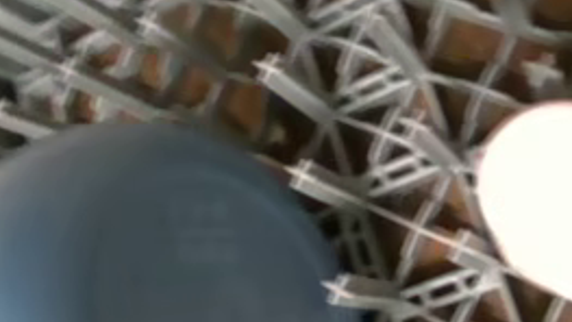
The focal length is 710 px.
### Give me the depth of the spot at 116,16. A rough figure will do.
About 0.47 m from the camera.

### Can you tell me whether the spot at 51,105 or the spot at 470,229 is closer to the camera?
The spot at 470,229 is in front.

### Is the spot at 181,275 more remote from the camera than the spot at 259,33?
No

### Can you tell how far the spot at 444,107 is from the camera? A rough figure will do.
Depth: 0.37 m.

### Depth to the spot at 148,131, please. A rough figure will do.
Somewhere near 0.29 m.

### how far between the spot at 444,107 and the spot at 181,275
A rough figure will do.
Roughly 0.18 m.

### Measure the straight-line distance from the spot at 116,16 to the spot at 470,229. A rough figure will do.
Around 0.26 m.

